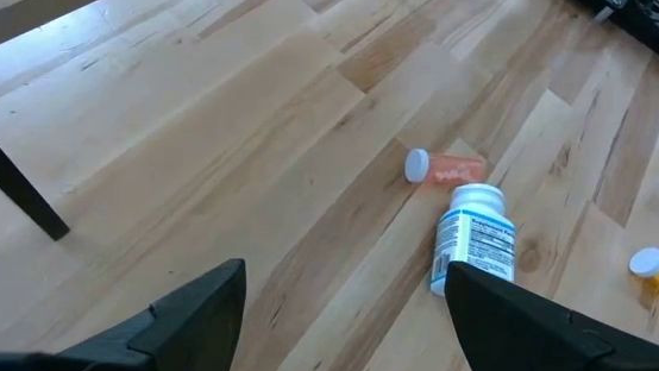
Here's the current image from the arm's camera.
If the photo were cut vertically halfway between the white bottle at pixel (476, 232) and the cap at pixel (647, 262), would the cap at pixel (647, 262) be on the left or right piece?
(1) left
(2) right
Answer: 2
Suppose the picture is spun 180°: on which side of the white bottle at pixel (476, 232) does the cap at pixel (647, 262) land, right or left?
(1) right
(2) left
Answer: 2
